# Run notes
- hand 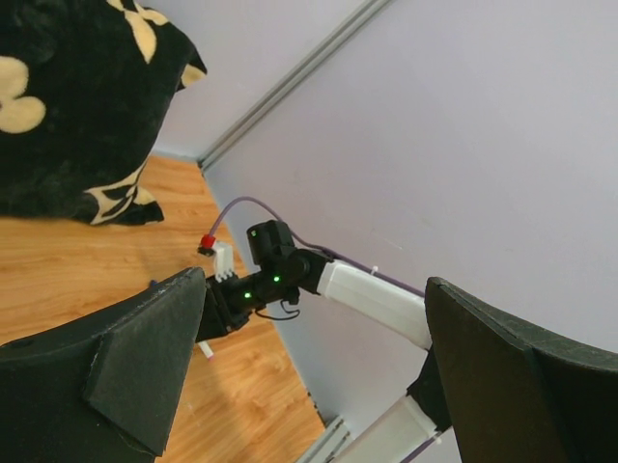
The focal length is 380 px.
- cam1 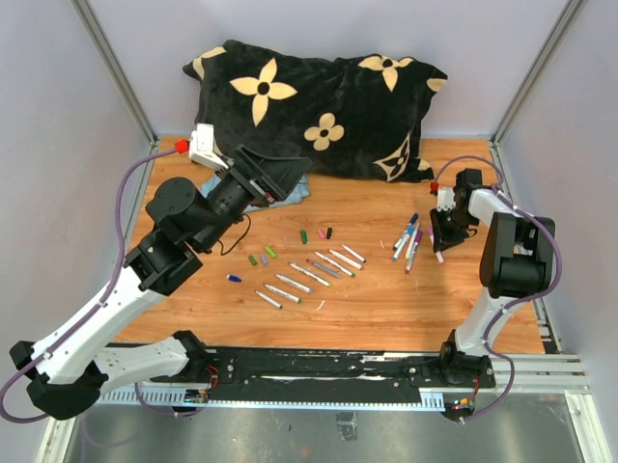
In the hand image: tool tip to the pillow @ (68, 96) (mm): 433
